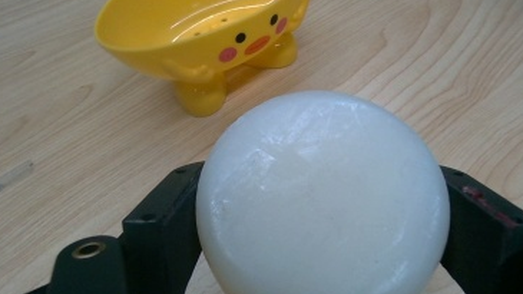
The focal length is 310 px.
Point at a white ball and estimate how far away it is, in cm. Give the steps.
Pixel: (323, 197)
Edge pixels: (197, 213), (447, 213)
Apparent size = 447 - 197 = 250 px
True size ~ 6.1 cm
Distance = focal length * true size / apparent size = 310 * 6.1 / 250 = 7.6 cm
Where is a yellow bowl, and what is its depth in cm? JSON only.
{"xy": [164, 46], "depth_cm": 13.8}
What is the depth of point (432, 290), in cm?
13.5
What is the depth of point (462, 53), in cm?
21.1
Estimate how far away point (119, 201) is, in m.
0.162
